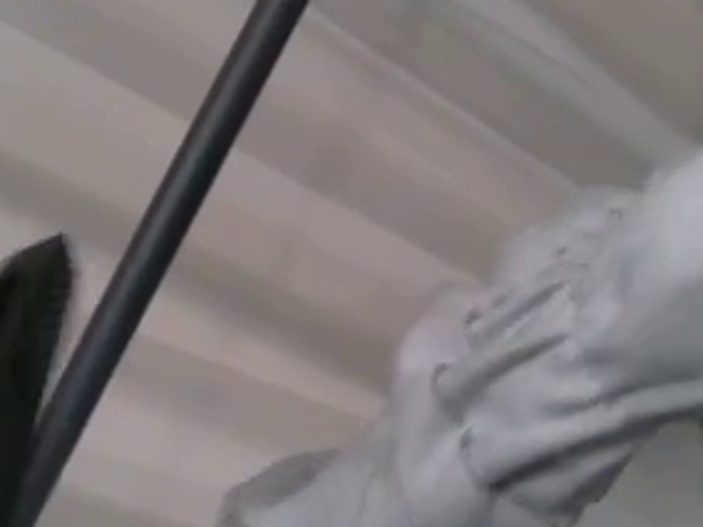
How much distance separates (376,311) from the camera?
1278 millimetres

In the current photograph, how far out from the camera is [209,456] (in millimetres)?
1199

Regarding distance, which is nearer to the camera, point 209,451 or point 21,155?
point 21,155

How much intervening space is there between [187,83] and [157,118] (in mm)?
59

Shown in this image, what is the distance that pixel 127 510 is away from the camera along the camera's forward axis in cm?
115.7

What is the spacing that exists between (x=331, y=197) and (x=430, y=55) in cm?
24.8

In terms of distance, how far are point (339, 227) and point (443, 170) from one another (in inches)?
7.47

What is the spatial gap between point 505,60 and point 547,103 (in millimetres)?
104

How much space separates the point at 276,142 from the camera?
3.670 ft

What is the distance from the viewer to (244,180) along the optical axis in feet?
3.650

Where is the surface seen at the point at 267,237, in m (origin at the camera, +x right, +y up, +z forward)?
(-0.124, 0.036, 1.157)

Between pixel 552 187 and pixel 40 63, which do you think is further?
pixel 552 187

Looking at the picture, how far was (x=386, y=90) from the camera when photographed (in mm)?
1161

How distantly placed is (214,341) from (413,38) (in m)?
0.520

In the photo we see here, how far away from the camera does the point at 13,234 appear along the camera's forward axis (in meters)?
0.930

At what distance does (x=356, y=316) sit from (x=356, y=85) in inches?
14.04

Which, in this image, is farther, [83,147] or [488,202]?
[488,202]

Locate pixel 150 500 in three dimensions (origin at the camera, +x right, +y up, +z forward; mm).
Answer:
(-302, -356, 1171)

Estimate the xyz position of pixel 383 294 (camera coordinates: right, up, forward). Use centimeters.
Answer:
(4.9, -5.1, 127.5)

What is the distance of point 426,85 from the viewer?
1.173m

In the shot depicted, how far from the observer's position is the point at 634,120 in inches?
53.27
